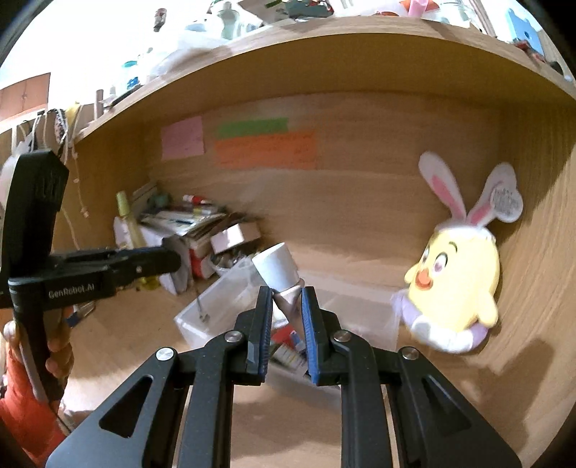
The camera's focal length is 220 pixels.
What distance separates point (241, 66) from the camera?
About 16.9 cm from the camera.

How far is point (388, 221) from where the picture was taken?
Looks like 34.6 cm.

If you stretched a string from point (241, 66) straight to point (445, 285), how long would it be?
roughly 33.1 cm

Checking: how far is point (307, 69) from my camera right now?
It's about 18.9 cm away.

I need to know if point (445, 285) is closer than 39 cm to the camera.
Yes

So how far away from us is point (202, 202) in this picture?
I'd estimate 46.1 cm.

